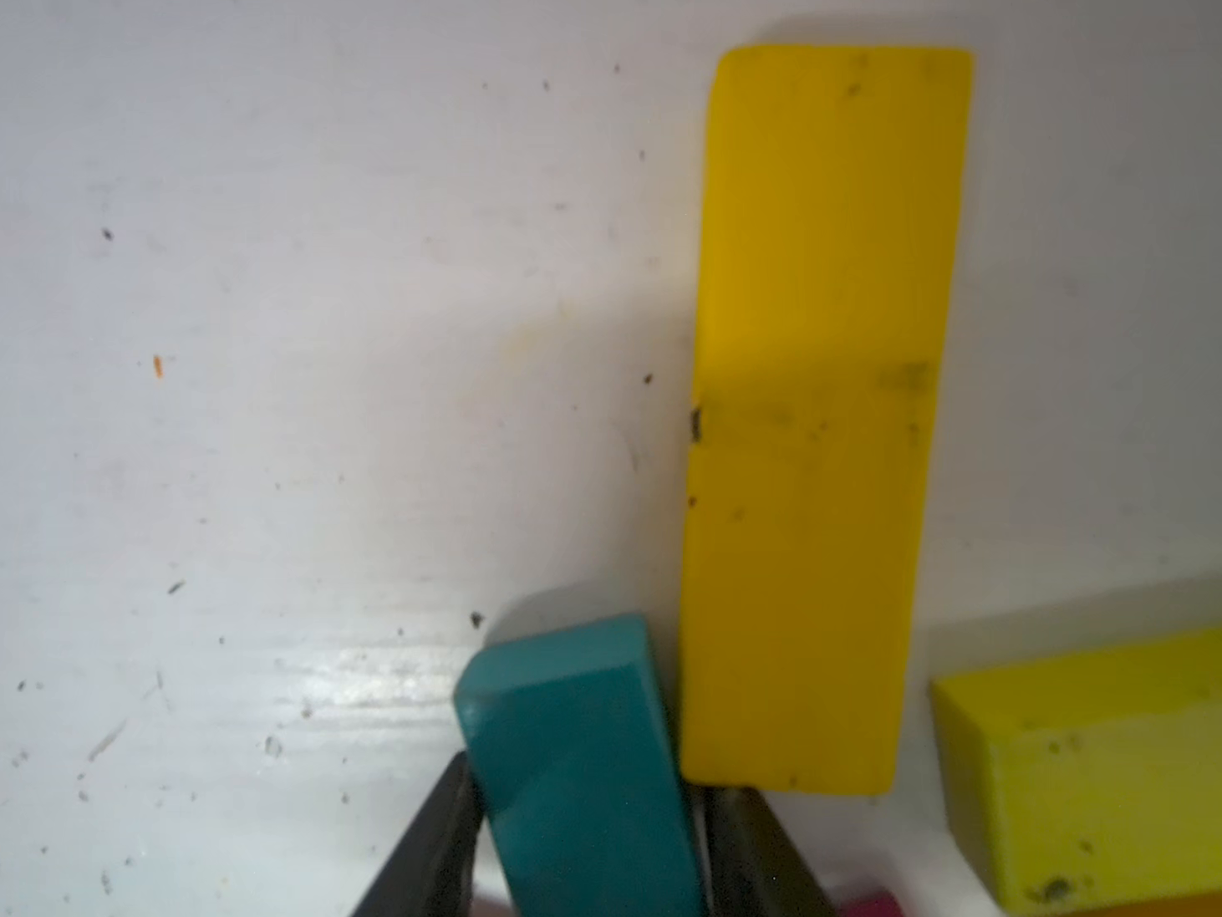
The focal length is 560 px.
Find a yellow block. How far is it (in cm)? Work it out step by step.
Location: (834, 159)
Endpoints: (694, 406), (931, 425)
Size in the image = sqrt((931 - 694)**2 + (425 - 406)**2) = 238 px
Actual size ~ 3.0 cm
Distance = focal length * actual size / size in the image = 560 * 3.0 / 238 = 7.1 cm
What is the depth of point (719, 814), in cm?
8.0
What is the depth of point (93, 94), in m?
0.082
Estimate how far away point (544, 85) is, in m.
0.078
